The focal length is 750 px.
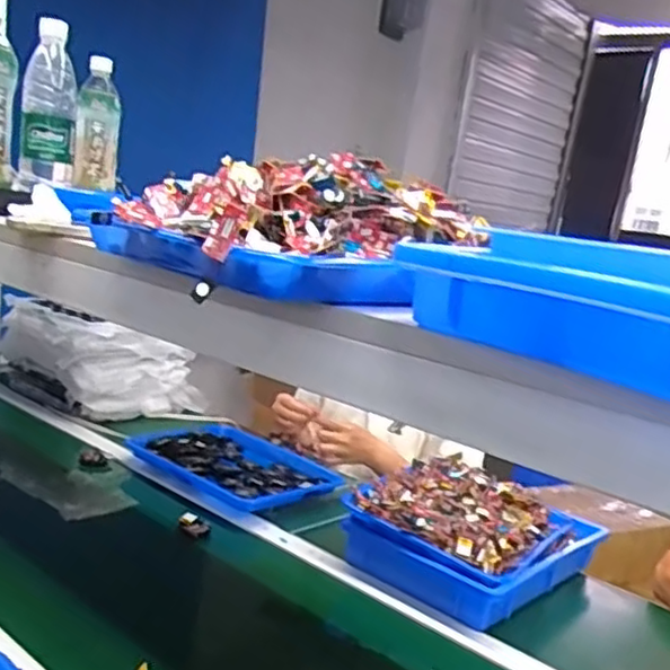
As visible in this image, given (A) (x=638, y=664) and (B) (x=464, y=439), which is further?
(A) (x=638, y=664)

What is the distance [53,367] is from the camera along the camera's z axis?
136.6 cm

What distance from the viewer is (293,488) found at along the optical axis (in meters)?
1.14

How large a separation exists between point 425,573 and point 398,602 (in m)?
0.07

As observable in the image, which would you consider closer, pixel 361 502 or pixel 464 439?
pixel 464 439

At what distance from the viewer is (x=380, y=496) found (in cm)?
101.2

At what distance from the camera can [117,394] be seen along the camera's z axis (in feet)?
4.58

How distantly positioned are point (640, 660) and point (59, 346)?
1.06 m

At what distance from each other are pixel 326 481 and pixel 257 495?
130mm

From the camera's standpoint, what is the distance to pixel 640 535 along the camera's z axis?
7.909ft

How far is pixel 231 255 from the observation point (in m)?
0.41

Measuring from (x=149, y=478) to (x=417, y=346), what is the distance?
0.87m

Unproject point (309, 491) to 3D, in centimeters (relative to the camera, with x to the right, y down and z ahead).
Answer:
(-4.0, 24.4, 114.6)

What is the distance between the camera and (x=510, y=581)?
0.88 m

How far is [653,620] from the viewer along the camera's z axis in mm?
979

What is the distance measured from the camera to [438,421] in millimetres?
408

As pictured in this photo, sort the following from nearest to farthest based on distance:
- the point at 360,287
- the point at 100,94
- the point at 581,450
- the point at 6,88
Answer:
the point at 581,450
the point at 360,287
the point at 6,88
the point at 100,94

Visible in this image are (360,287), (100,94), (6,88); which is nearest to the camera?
(360,287)

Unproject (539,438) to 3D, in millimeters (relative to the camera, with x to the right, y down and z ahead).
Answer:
(101, 51, 371)

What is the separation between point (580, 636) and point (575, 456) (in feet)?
2.40

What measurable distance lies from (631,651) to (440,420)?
0.71 metres

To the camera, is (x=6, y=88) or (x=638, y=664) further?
(x=638, y=664)

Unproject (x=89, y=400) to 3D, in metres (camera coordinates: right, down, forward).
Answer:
(-0.462, 0.125, 1.382)
